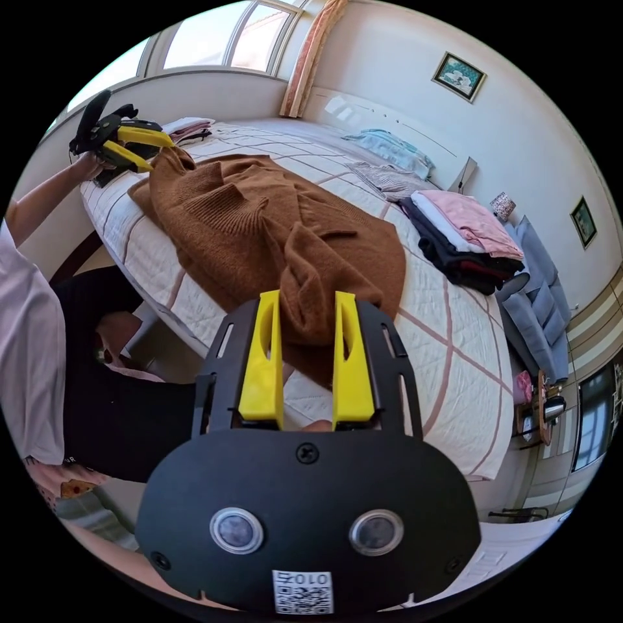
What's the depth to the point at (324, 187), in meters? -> 0.400 meters
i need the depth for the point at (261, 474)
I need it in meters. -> 0.039 meters
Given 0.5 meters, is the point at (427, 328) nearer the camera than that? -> Yep
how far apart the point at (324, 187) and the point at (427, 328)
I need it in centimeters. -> 41.2 centimeters
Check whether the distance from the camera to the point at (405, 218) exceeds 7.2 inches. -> Yep
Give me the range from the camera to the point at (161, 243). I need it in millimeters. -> 214 millimeters
